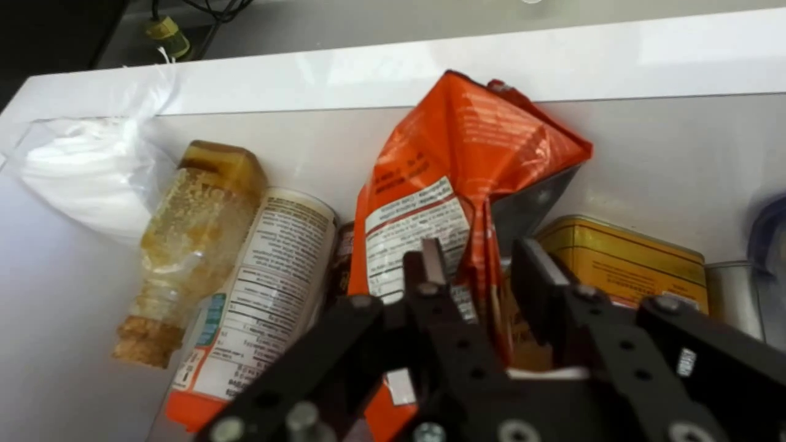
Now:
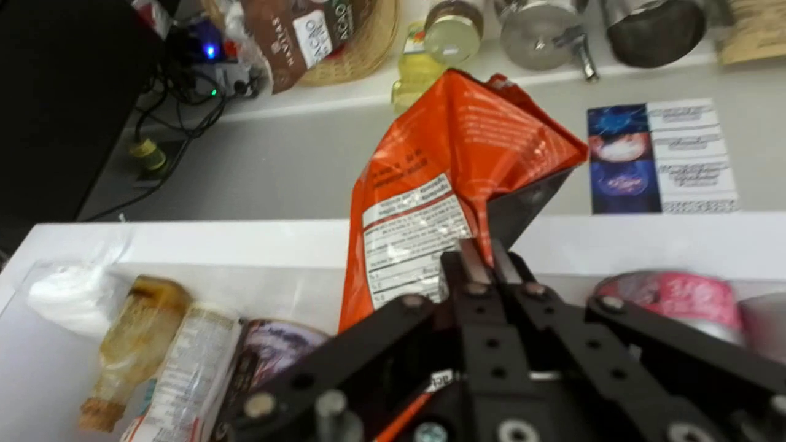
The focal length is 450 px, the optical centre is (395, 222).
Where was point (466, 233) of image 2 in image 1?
moved
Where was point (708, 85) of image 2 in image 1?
out of view
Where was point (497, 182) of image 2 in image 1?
moved
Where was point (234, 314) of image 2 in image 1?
[327, 210]
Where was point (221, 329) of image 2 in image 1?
[313, 230]
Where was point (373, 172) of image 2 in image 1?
moved
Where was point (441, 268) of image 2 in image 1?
moved
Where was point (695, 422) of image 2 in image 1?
on the gripper
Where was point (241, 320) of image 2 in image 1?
[335, 220]
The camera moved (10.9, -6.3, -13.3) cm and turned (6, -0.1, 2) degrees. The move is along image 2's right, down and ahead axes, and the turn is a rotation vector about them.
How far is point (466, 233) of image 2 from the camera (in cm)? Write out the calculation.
In image 1: it moved, so can't triangulate
Estimated depth ≈ 16.2 cm
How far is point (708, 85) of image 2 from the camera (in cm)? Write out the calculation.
In image 1: out of view, so can't triangulate
Estimated depth ≈ 53.4 cm
